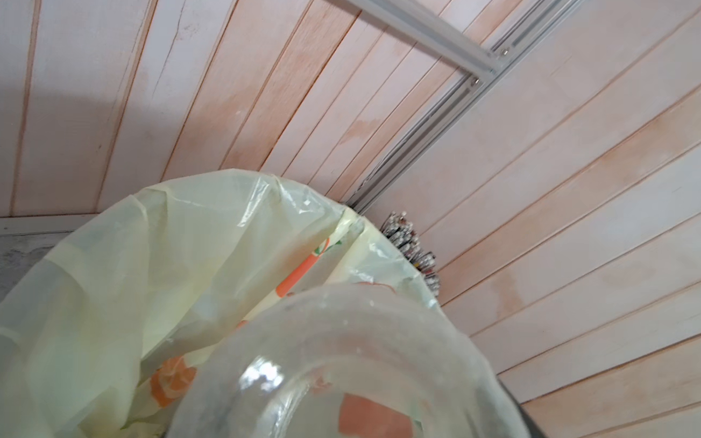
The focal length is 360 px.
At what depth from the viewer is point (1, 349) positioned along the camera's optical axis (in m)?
0.121

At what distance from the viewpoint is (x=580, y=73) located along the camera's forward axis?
1.702ft

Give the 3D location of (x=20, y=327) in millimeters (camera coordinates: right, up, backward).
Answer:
(-111, -34, -127)

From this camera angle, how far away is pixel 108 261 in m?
0.160

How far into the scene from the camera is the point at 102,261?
0.515ft

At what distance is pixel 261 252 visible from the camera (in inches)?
10.21

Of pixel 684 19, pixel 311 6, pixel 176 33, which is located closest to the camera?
pixel 176 33

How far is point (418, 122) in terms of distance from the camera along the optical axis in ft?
2.201

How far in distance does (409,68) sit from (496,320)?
42.5cm

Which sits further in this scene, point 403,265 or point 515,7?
point 515,7

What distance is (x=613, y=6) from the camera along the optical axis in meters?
0.482

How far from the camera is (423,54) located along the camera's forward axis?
1.704 ft

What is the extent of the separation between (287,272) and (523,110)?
0.488 metres

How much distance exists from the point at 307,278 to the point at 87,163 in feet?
1.002

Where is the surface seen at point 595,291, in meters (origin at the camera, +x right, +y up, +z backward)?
(0.364, -0.100, -0.540)

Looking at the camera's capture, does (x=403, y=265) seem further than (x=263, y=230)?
Yes

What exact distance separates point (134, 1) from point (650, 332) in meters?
0.703

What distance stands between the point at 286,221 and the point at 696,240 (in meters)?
0.533

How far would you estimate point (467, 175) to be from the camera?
0.648 meters

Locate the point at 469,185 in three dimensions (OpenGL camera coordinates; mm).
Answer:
(216, 58, -648)

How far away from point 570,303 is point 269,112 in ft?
1.712

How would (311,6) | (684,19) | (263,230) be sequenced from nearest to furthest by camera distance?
(263,230) → (311,6) → (684,19)
